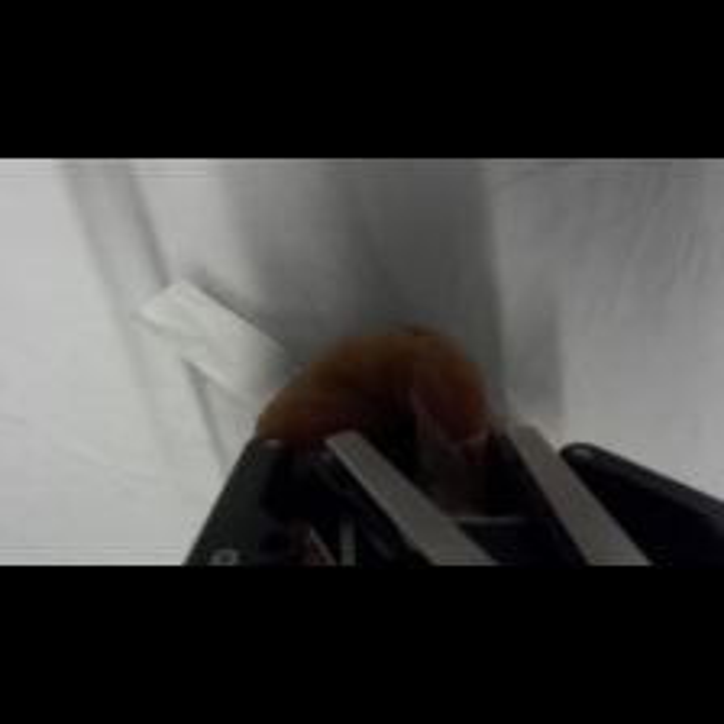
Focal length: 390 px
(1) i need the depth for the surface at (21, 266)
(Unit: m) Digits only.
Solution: 0.176
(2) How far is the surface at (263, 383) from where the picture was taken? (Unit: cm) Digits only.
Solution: 18.1
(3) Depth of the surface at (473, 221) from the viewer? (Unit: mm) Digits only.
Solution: 168
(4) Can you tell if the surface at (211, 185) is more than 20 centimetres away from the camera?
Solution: Nope
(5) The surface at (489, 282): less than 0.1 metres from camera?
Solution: Nope
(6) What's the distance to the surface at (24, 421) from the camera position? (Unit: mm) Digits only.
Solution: 195
